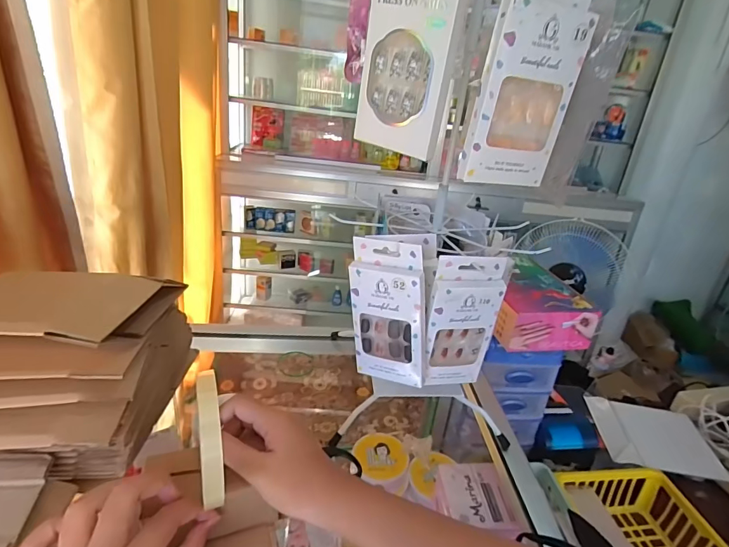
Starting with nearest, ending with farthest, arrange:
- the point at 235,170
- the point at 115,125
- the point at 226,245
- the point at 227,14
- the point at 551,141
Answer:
1. the point at 551,141
2. the point at 115,125
3. the point at 227,14
4. the point at 235,170
5. the point at 226,245

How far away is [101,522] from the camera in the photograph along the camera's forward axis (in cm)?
27.5

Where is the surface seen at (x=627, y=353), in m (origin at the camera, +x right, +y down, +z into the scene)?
(1.582, 0.473, 2.452)

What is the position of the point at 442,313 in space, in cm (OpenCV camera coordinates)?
(7.2, 3.6, 37.9)

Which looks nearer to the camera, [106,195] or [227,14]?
[106,195]

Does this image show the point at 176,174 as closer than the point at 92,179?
No

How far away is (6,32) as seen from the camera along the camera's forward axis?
24.75 inches

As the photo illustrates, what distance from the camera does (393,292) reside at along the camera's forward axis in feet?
1.202

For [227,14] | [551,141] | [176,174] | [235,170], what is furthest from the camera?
[235,170]

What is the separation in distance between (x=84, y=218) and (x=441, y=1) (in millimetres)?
1094

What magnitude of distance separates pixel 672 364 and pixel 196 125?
2.452 metres

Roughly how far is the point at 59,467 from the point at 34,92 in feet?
2.040

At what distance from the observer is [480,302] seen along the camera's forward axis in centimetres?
38.1

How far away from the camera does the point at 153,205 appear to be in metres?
1.159

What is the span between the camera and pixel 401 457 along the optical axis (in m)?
0.603

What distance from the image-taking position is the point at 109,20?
35.07 inches

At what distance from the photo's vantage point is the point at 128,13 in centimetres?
91.5

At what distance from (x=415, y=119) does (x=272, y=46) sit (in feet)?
5.777

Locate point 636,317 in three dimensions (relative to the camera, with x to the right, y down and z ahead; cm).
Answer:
(158.2, 25.2, 236.1)

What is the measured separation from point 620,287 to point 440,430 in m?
1.879

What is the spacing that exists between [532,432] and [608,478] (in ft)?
0.421

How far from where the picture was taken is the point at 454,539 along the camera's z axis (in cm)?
30.4
